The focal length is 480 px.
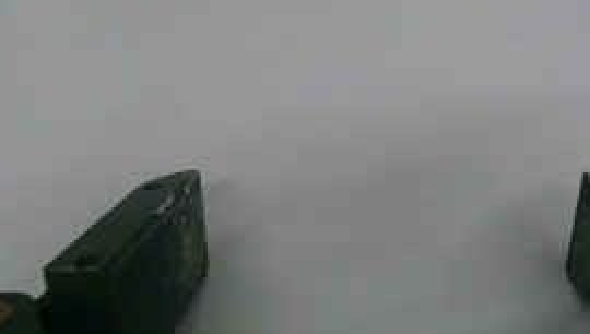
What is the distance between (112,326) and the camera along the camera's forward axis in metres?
0.063

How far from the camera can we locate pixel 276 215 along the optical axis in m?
0.112

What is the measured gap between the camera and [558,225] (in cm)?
10.4

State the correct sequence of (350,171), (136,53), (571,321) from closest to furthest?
(571,321) → (350,171) → (136,53)

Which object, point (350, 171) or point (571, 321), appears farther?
point (350, 171)

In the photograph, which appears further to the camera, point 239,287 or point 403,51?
point 403,51

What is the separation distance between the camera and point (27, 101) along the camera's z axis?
5.30 inches

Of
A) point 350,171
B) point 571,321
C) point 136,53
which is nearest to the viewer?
point 571,321

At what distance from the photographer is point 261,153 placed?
12.0 cm

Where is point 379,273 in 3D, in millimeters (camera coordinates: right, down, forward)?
(19, 24, 103)

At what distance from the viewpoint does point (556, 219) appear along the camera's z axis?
105 mm

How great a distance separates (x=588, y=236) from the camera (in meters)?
0.079

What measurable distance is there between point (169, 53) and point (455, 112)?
0.267 feet

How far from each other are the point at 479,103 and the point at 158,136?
8.4 centimetres

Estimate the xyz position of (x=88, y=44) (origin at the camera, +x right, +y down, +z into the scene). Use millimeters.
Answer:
(-59, -35, 143)

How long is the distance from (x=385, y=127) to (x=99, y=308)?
81 mm

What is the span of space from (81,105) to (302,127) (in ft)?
0.195

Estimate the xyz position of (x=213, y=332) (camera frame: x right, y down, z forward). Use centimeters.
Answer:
(-1.7, 3.5, 10.1)

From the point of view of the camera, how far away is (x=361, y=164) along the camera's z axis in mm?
116

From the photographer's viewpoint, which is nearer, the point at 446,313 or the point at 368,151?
the point at 446,313

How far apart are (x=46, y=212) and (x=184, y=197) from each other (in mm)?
50

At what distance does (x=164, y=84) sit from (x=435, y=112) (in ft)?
0.241

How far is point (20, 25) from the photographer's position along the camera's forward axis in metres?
0.148
